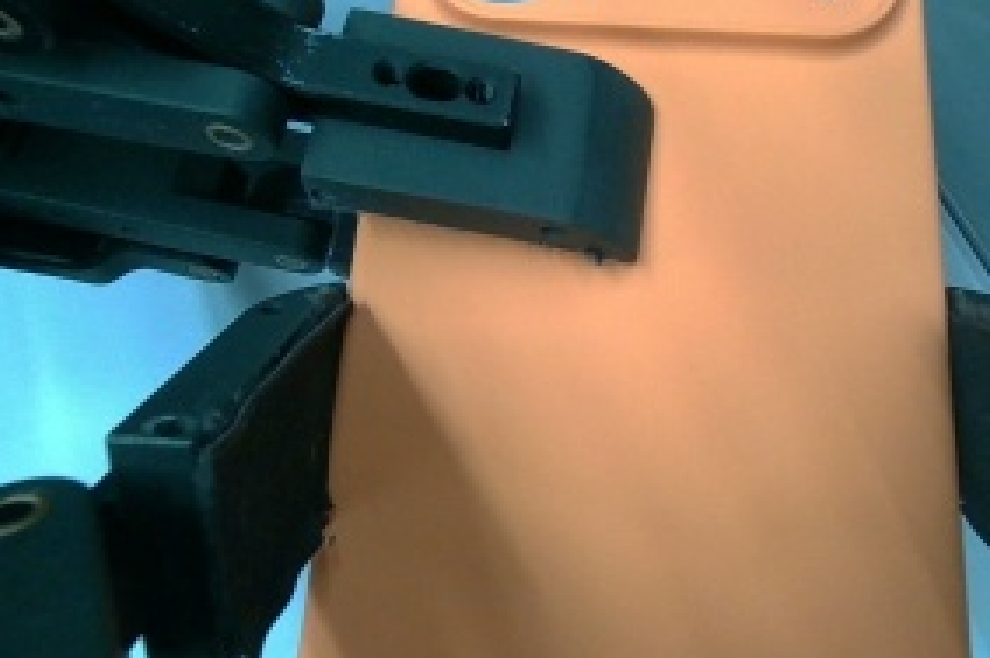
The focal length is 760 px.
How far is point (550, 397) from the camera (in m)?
0.08
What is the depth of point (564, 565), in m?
0.08
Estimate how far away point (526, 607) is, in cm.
7.8
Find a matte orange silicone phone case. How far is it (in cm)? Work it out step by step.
Position in the image: (641, 453)
Opposite edges: (358, 269), (939, 269)
Size in pixels = 939 − 358 = 581 px
Actual size ≈ 6.7 cm
Depth = focal length × actual size / size in pixels = 760 × 6.7 / 581 = 8.8 cm
